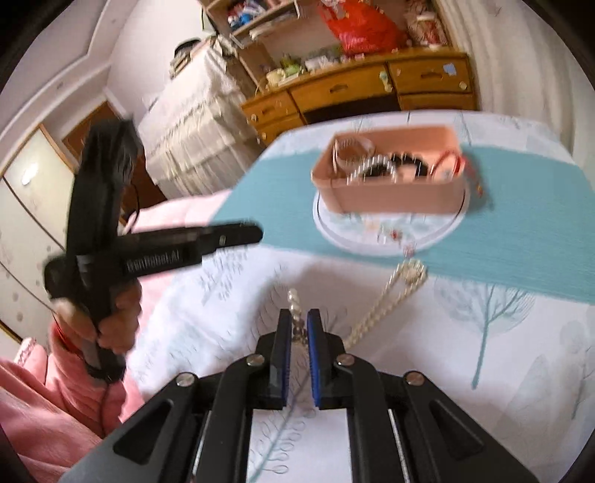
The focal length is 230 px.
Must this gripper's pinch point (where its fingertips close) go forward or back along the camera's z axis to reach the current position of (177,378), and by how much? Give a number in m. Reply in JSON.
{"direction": "back", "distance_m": 0.066}

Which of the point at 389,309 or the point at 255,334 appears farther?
the point at 255,334

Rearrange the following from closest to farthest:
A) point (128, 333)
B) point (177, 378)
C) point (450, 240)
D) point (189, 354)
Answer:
1. point (177, 378)
2. point (128, 333)
3. point (450, 240)
4. point (189, 354)

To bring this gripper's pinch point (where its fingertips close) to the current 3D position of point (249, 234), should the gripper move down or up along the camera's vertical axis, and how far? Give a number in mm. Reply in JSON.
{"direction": "up", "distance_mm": 54}

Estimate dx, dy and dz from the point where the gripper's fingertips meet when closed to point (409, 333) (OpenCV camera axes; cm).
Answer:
(8.7, 2.5, 2.9)

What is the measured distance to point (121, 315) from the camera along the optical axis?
5.36 inches

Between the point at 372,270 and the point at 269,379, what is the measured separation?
16.1 cm

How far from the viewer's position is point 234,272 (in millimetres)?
301

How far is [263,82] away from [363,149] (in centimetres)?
133.3

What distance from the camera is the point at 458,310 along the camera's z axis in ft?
0.480

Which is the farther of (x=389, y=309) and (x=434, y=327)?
(x=389, y=309)

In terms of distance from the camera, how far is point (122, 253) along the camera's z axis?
0.100 metres

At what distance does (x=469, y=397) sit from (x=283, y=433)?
150 mm

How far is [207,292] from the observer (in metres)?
0.303

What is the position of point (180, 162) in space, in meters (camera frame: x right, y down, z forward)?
(-0.974, -0.769, 1.588)

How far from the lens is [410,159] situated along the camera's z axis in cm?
25.7

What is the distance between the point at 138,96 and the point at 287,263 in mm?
2909

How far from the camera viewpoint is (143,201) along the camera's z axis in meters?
2.758

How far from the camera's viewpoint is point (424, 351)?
0.143 m

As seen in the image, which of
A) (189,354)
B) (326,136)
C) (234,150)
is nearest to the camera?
(189,354)

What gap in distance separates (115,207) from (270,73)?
4.214ft

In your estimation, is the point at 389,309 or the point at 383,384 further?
the point at 389,309

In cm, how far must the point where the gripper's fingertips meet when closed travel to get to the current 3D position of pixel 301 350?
8.0

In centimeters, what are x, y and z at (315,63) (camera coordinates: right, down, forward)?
(9.5, -104.7, 91.1)

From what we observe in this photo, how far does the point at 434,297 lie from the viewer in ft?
0.536

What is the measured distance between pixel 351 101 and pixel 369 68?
7.88 inches

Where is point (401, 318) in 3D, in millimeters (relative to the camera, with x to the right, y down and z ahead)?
(84, 51, 168)
